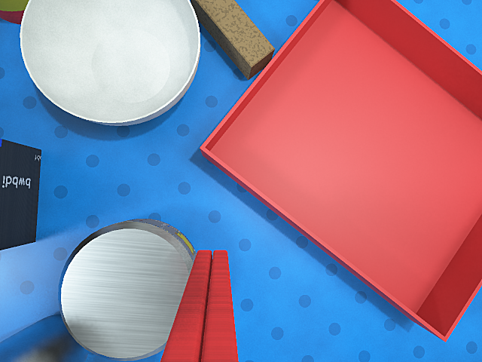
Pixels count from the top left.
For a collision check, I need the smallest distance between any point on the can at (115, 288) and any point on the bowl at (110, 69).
6.2 centimeters
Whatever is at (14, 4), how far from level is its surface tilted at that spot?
90 deg
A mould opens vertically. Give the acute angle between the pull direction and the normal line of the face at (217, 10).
0 deg
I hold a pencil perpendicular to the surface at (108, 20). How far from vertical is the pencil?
33 deg
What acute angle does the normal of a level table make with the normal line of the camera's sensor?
6 deg
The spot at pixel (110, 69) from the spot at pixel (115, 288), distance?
15.7 centimeters
